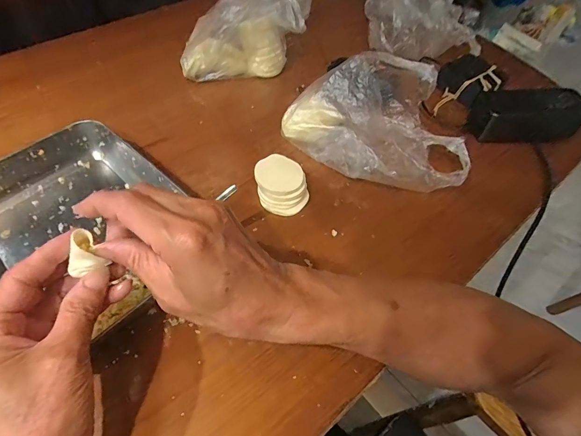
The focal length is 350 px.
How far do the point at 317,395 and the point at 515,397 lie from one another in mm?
159

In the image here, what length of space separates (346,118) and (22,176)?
1.307 feet

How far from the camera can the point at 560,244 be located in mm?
1528

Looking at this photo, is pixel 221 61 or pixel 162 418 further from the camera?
pixel 221 61

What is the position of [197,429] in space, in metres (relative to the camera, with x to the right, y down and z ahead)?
(-0.075, 0.169, 0.277)

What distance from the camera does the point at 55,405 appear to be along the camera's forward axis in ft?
0.604

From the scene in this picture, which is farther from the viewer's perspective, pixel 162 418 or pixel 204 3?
pixel 204 3

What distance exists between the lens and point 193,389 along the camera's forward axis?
293 mm

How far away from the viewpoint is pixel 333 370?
0.312m

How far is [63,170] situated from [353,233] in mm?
360

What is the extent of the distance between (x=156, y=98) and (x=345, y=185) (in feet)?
1.143

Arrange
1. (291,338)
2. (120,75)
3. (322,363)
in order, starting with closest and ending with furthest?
(291,338) < (322,363) < (120,75)

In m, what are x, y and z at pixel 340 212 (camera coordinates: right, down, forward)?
(0.058, -0.007, 0.418)

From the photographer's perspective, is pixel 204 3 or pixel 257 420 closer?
pixel 257 420

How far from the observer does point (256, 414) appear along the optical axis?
284 millimetres

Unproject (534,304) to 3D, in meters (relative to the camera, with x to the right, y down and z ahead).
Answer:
(0.952, 0.339, 1.452)

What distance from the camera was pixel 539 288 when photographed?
145.1 centimetres

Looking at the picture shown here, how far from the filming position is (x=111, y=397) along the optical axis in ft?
0.938

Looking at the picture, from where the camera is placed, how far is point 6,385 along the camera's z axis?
0.180 m

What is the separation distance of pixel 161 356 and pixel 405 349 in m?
0.206

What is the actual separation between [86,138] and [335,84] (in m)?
0.321

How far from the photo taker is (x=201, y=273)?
20.2 centimetres

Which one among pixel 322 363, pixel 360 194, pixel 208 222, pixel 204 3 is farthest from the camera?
pixel 204 3
